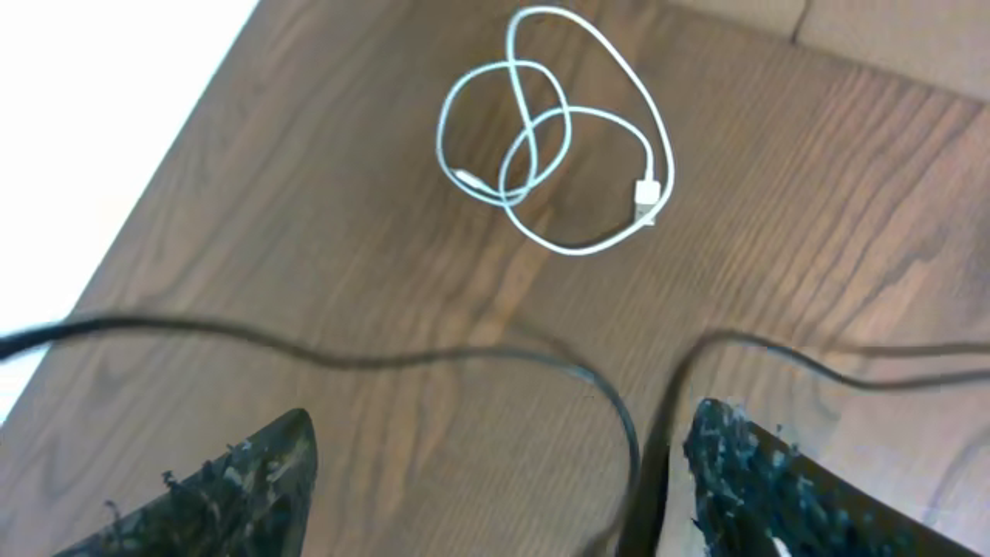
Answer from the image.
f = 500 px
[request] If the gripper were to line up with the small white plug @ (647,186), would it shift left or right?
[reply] right
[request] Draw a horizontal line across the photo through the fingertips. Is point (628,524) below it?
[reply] yes
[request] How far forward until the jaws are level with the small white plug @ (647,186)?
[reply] 23.1 centimetres
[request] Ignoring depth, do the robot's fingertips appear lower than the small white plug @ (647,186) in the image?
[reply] yes
